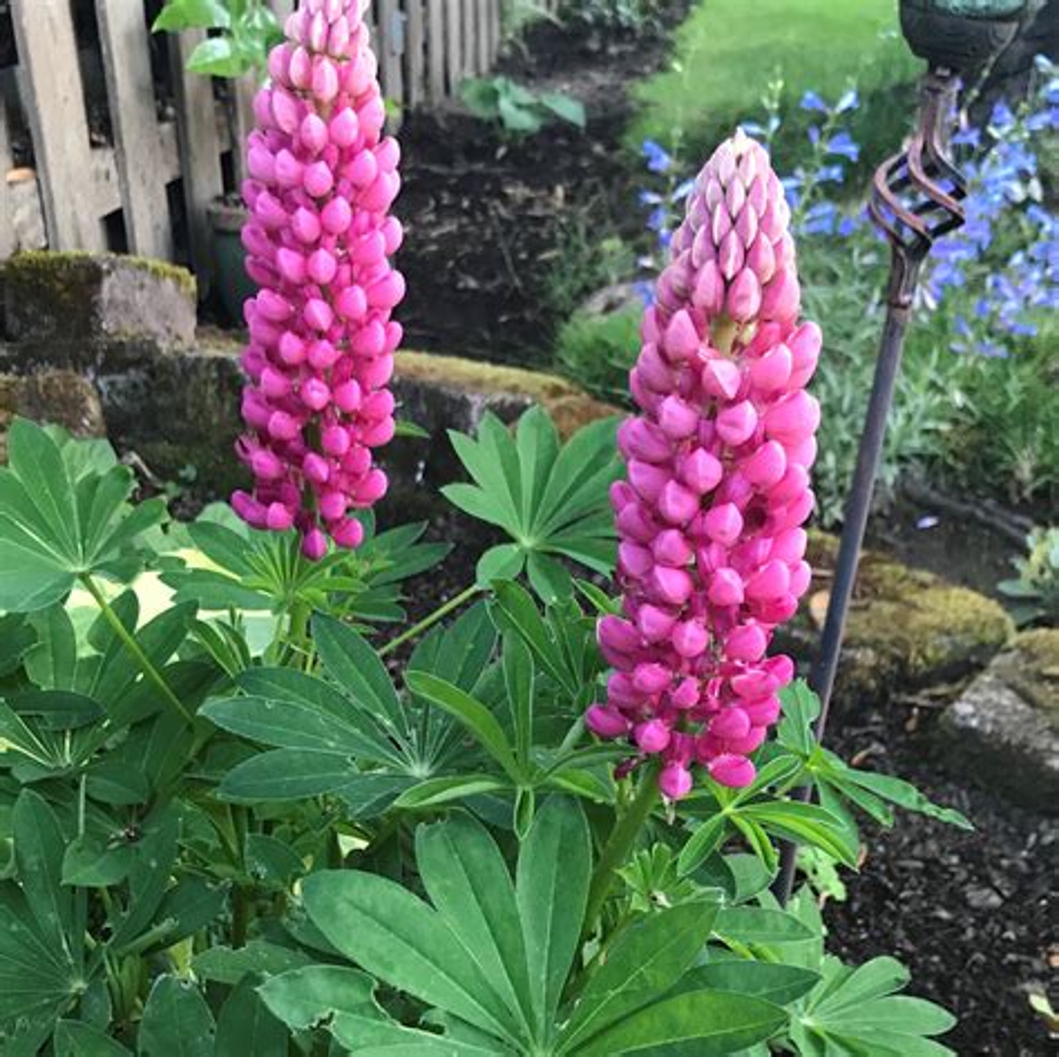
Of the tall pink flower spike at pixel 713,486 and the curled metal ornament, nearest the camera position is the tall pink flower spike.
Of the spot at 1010,774 and the spot at 550,711, the one sitting further away is the spot at 1010,774.
Of the spot at 669,593 and the spot at 191,711, the one in front from the camera's view is the spot at 669,593.
The Euclidean distance from the tall pink flower spike at pixel 713,486 to the curled metal ornament at pixel 921,188 measures 32.8 centimeters.
